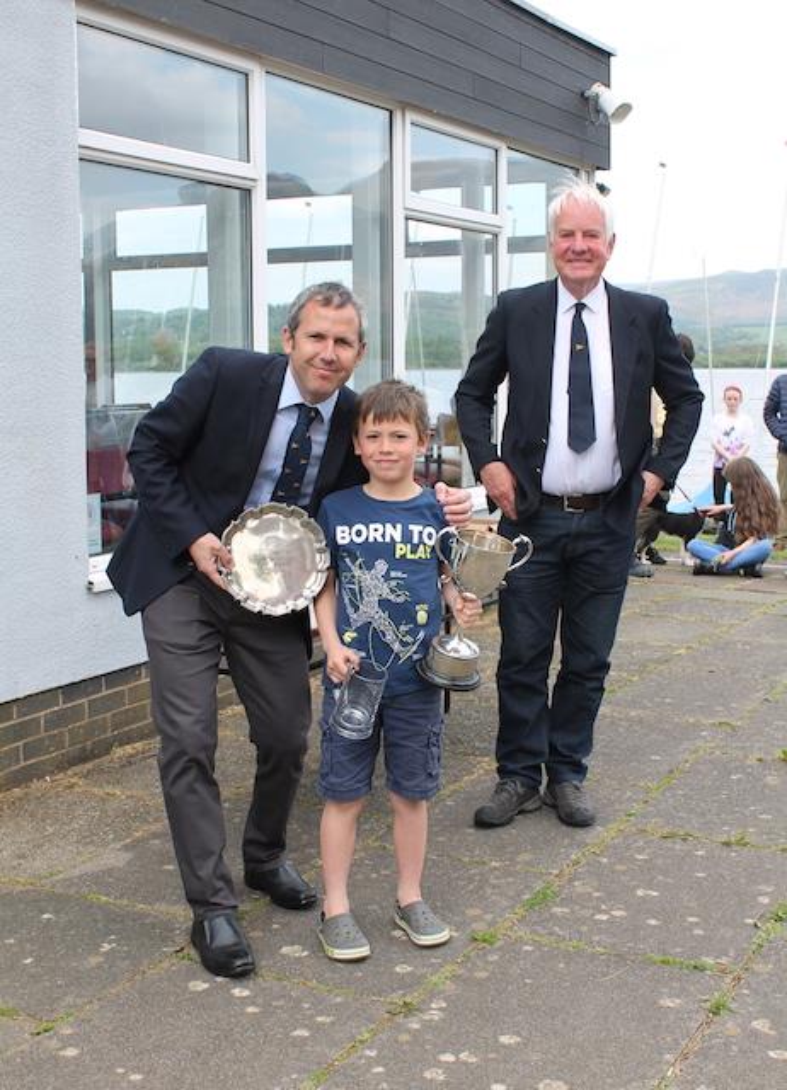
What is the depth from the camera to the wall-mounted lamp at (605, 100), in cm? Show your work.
Opposite edges: (585, 89), (627, 118)
Real size parallel to the image plane ≈ 36.0 cm
Size in the image = √((627 - 585)² + (118 - 89)²) = 51 px
Focal length ≈ 1450 px
Depth = focal length · real size / size in the image = 1450 · 36.0 / 51 = 1023.5 cm
